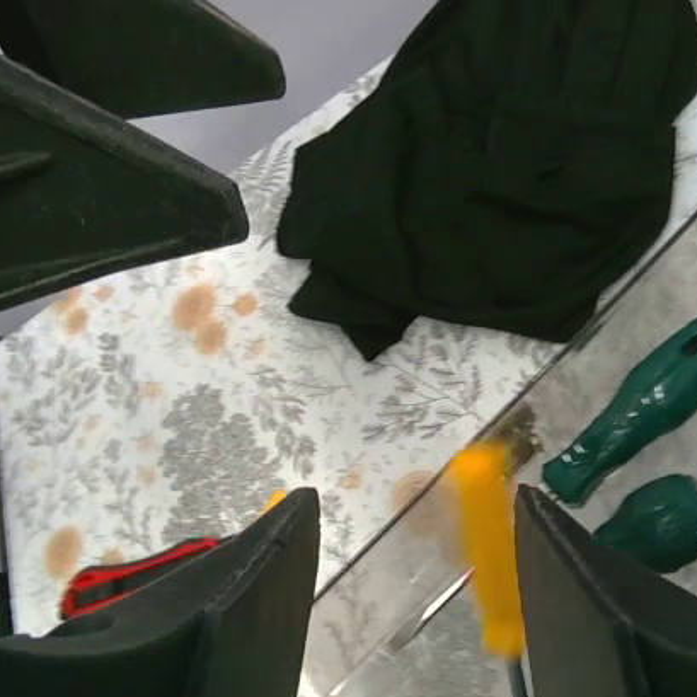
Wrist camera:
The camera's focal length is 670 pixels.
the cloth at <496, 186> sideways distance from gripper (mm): 46 right
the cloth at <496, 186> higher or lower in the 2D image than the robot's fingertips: higher
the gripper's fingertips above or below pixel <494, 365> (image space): below
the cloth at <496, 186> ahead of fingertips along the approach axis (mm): 295
